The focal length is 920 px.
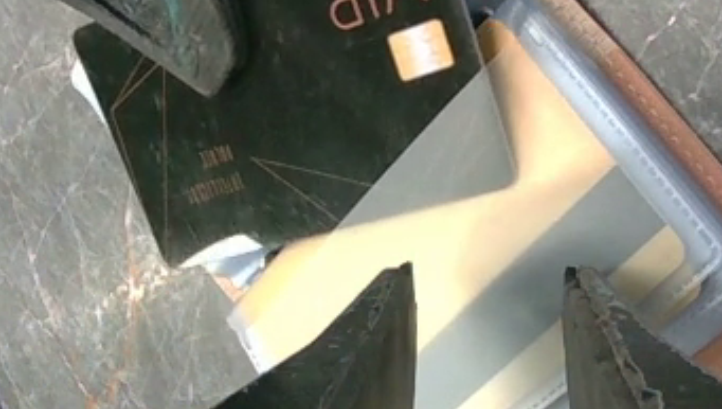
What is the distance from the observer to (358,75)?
0.552ft

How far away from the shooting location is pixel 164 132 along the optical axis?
0.630 feet

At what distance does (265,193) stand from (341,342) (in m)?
0.08

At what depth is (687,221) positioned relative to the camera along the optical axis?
0.465 ft

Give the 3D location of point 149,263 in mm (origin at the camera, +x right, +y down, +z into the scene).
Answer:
(-52, 15, 243)

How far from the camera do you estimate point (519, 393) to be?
0.16 meters

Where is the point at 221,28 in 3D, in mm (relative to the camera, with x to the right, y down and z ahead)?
(-25, -32, 172)

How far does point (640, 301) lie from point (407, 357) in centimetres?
4.1

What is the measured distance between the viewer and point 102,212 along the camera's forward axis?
0.25m

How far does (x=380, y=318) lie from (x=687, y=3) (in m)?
0.08

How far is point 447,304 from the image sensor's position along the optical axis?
16.4 cm

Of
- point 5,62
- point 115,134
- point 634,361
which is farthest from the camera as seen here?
point 5,62

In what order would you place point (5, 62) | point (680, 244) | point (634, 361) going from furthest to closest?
point (5, 62) → point (680, 244) → point (634, 361)

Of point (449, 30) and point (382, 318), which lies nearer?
point (382, 318)

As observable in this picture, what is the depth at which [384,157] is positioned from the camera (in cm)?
17.0

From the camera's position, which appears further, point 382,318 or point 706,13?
point 706,13

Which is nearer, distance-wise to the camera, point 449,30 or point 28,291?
point 449,30

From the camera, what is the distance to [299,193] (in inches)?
7.13

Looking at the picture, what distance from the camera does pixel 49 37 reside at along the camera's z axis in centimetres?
25.8

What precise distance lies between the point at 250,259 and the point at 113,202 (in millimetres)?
71

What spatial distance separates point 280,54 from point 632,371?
0.10 meters

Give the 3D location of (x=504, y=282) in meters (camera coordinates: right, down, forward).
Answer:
(0.025, 0.014, 0.157)

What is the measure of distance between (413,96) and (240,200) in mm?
45
